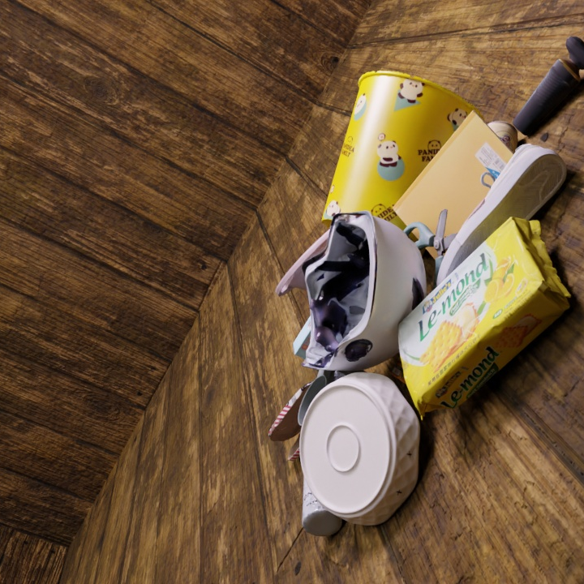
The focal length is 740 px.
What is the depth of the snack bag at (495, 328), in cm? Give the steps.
Opposite edges: (404, 382), (548, 253)
Actual size ≈ 23.5 cm
Size in pixels = √((548 - 404)² + (382 - 253)²) = 193 px
Distance from the camera = focal length × actual size / size in pixels = 740 × 23.5 / 193 = 90.1 cm
